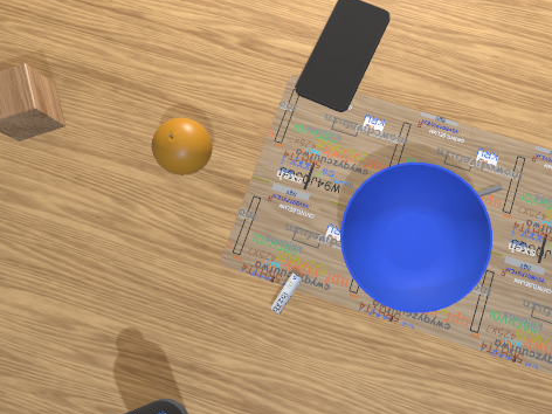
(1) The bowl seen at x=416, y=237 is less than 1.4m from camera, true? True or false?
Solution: true
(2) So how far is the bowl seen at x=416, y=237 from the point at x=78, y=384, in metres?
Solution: 0.443
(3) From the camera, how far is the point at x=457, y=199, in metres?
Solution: 0.585
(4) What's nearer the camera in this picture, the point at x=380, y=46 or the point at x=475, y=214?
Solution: point at x=475, y=214
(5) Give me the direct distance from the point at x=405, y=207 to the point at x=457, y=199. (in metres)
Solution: 0.067
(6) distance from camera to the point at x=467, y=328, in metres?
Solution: 0.581
